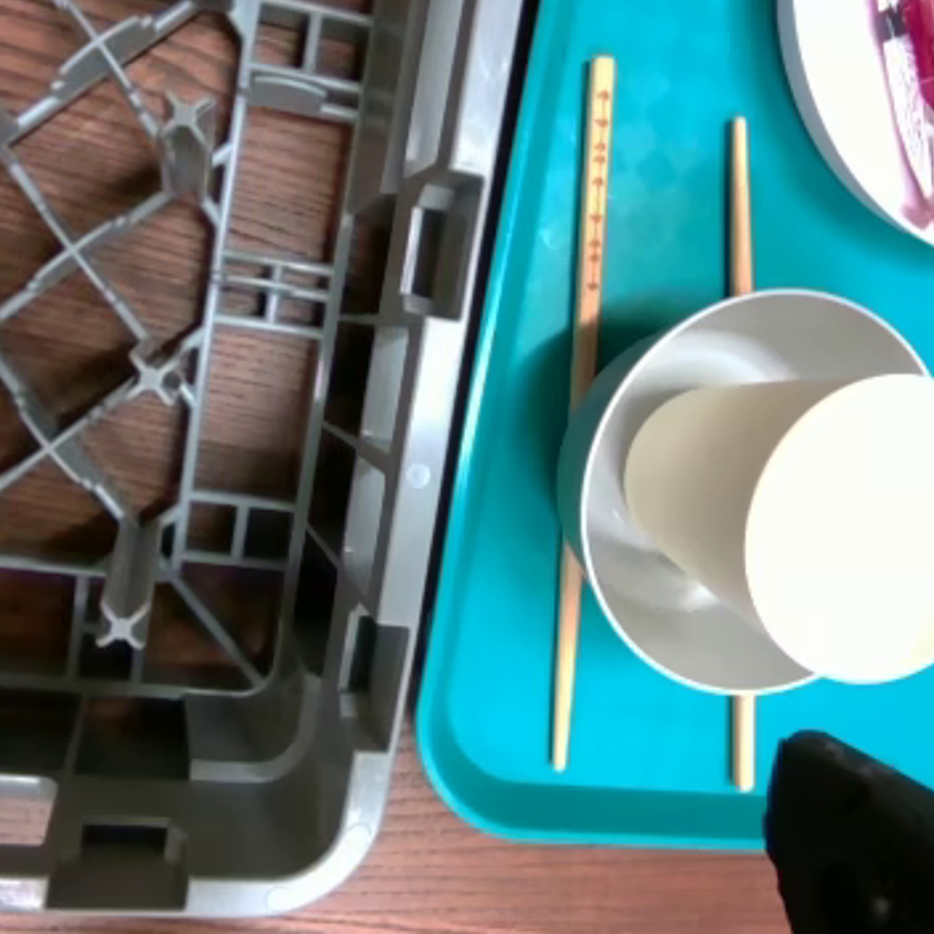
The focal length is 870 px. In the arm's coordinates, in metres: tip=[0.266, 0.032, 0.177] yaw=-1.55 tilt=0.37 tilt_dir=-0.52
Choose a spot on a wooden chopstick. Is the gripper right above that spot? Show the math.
Wooden chopstick: pixel (603, 70)
Spot straight below the gripper: (248, 493)
Offset right in the picture ≈ 0.113 m
Offset up in the picture ≈ 0.131 m
Picture right, in the arm's axes = (cos(yaw), sin(yaw)) = (cos(-1.55), sin(-1.55)) = (0.021, -1.000)
Picture up, in the arm's axes = (-sin(yaw), cos(yaw)) = (1.000, 0.021)
Move = offset right * picture right + offset up * picture up = 0.113 * (0.021, -1.000) + 0.131 * (1.000, 0.021) = (0.133, -0.110) m
Goal = tip + move = (0.266, 0.032) + (0.133, -0.110) = (0.399, -0.078) m
Length of the move = sqrt(0.133^2 + (-0.110)^2) = 0.173 m
Lined up (within 0.02 m)? 0.173 >= 0.02, so no
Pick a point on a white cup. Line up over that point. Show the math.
White cup: pixel (821, 492)
Spot straight below the gripper: (248, 493)
Offset right in the picture ≈ 0.130 m
Offset up in the picture ≈ 0.011 m
Picture right, in the arm's axes = (cos(yaw), sin(yaw)) = (cos(-1.55), sin(-1.55)) = (0.021, -1.000)
Picture up, in the arm's axes = (-sin(yaw), cos(yaw)) = (1.000, 0.021)
Move = offset right * picture right + offset up * picture up = 0.130 * (0.021, -1.000) + 0.011 * (1.000, 0.021) = (0.014, -0.130) m
Goal = tip + move = (0.266, 0.032) + (0.014, -0.130) = (0.280, -0.098) m
Length of the move = sqrt(0.014^2 + (-0.130)^2) = 0.131 m
Lined up before moving (within 0.02 m)? 0.131 >= 0.02, so no
